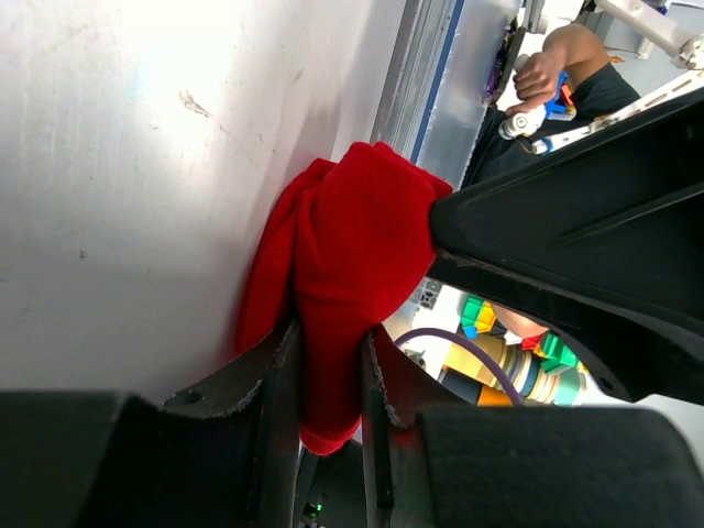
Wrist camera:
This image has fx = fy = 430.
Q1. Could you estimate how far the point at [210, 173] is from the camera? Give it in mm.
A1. 91 mm or so.

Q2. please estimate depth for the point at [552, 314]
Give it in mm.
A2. Roughly 173 mm from the viewpoint.

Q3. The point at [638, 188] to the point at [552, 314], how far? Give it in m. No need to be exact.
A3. About 0.07 m apart.

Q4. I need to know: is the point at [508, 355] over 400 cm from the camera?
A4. no

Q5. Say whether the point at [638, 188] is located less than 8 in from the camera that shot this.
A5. yes

